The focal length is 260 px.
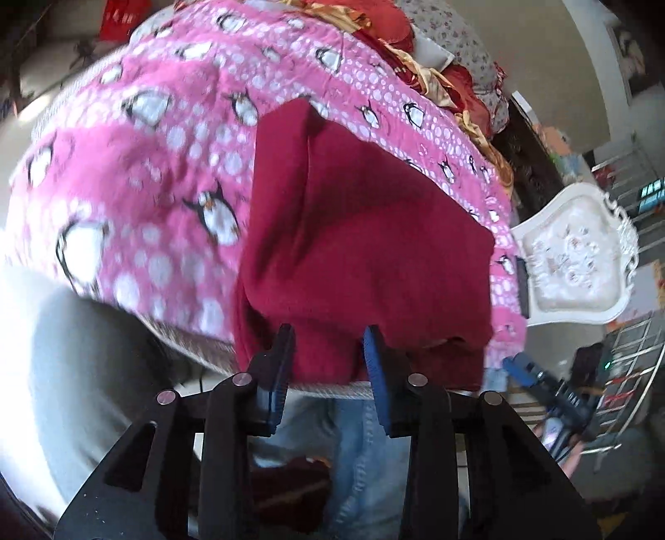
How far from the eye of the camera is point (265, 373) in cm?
8.1

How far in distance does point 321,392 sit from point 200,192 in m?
0.195

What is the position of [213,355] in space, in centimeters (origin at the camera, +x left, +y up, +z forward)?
(8.1, -5.9, 16.0)

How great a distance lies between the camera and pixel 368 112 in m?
0.359

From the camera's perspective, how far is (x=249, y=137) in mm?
222

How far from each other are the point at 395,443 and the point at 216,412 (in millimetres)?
272

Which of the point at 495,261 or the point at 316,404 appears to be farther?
the point at 495,261

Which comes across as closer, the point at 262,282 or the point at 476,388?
the point at 262,282

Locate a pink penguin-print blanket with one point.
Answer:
(167,166)

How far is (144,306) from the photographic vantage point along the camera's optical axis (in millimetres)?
127

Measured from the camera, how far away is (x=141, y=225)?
0.443ft

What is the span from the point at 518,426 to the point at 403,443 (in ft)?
0.833

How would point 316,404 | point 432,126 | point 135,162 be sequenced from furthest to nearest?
point 432,126, point 316,404, point 135,162

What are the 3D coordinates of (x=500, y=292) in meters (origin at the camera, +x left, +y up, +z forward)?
(-0.352, -0.042, 0.441)

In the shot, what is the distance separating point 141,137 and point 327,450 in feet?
1.495

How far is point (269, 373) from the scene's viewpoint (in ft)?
0.264

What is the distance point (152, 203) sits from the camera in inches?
5.72

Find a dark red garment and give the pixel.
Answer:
(356, 240)

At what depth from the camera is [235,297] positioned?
17.0 centimetres
